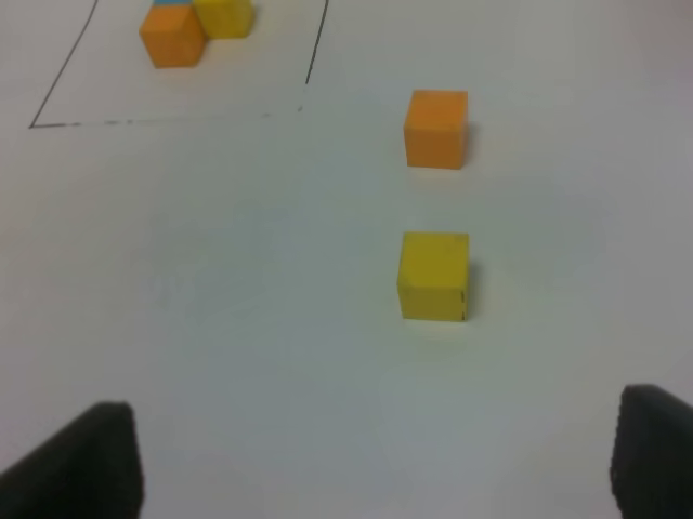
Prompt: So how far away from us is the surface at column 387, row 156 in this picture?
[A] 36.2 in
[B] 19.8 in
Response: B

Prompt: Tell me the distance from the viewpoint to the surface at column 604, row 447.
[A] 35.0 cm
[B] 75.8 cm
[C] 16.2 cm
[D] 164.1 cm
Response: A

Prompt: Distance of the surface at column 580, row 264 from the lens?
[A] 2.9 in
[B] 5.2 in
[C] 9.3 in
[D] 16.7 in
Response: D

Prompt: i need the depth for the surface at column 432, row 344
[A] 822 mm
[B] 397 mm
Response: B

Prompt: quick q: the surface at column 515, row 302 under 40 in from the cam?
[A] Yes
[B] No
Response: A

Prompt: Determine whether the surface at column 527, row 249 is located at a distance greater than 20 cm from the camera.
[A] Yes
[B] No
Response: A

